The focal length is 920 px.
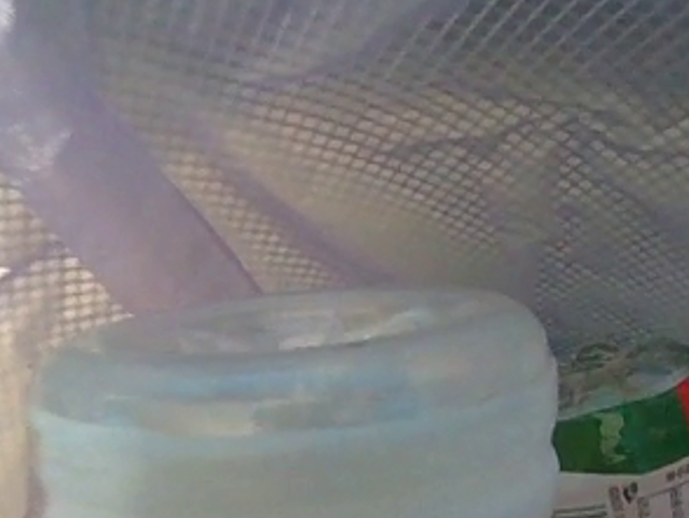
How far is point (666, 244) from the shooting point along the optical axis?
185 mm

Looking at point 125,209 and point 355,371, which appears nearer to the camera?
point 355,371

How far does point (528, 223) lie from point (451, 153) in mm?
30

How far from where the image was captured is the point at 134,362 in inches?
3.92

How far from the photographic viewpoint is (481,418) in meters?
0.098

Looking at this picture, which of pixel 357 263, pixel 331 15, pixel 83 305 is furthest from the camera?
pixel 357 263

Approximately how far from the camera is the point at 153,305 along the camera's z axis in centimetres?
15.7

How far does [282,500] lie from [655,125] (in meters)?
0.095

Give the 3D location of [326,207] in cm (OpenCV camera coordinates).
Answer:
(-0.4, -0.9, 17.1)

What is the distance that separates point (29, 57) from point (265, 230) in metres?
0.065

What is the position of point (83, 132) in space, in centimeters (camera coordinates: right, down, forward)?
(-3.6, -1.7, 12.4)

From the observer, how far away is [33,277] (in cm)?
14.2

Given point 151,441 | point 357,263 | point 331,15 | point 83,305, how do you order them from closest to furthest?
point 151,441
point 331,15
point 83,305
point 357,263

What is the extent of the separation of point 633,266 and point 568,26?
0.076 metres

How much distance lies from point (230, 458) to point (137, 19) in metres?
0.057

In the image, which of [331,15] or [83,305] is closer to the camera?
[331,15]

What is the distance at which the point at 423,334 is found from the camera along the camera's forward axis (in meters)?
0.102

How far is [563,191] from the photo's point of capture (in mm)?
174

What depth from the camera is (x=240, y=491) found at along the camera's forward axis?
0.295 feet

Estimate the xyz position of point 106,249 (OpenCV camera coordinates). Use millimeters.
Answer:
(-38, -1, 144)

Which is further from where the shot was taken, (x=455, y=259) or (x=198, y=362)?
(x=455, y=259)

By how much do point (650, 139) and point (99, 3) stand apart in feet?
0.302

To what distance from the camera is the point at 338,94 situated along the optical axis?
144 mm
